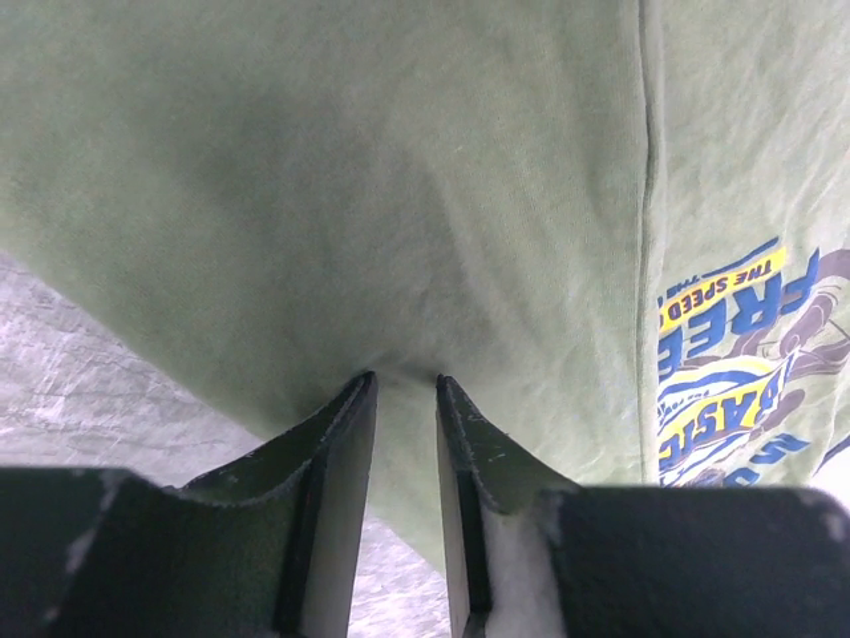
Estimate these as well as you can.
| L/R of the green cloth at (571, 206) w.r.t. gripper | Right. |
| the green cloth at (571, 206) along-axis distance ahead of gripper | 1.4 inches. |
